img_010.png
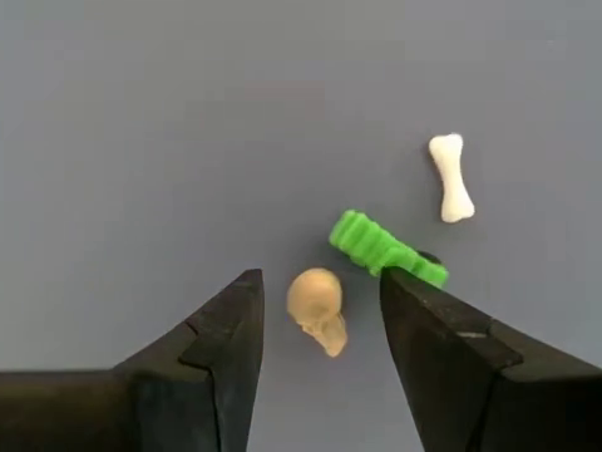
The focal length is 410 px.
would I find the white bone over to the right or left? right
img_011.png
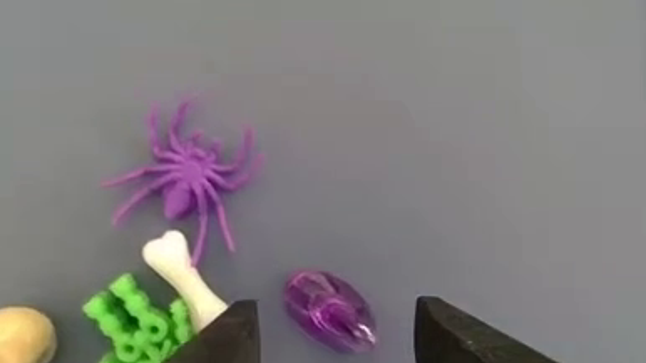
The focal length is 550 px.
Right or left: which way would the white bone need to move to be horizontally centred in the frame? right
